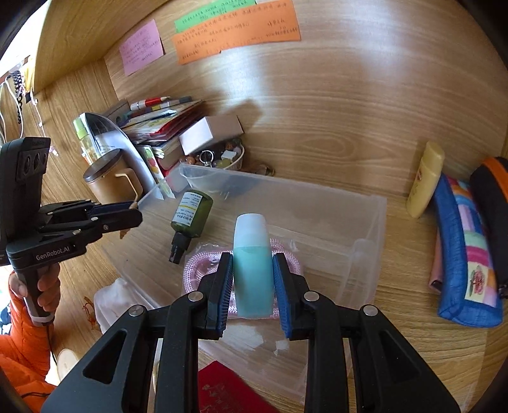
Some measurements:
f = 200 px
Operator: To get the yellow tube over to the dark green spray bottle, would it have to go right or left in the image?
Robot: Left.
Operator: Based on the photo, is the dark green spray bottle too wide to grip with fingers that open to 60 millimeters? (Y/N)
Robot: N.
